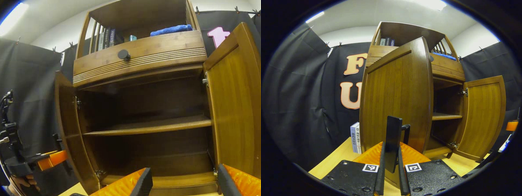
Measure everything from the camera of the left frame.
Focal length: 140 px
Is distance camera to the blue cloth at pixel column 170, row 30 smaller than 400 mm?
no
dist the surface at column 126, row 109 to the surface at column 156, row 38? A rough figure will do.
approximately 570 mm
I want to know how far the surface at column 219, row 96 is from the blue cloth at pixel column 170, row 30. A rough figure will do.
approximately 386 mm
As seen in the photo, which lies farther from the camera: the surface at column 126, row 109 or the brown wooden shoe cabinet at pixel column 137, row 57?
the surface at column 126, row 109
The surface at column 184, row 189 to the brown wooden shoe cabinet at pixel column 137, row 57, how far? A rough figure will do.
approximately 660 mm
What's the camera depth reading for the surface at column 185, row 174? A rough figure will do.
approximately 522 mm
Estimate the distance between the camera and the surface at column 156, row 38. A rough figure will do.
approximately 493 mm
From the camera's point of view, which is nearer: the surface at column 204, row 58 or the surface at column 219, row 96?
the surface at column 219, row 96
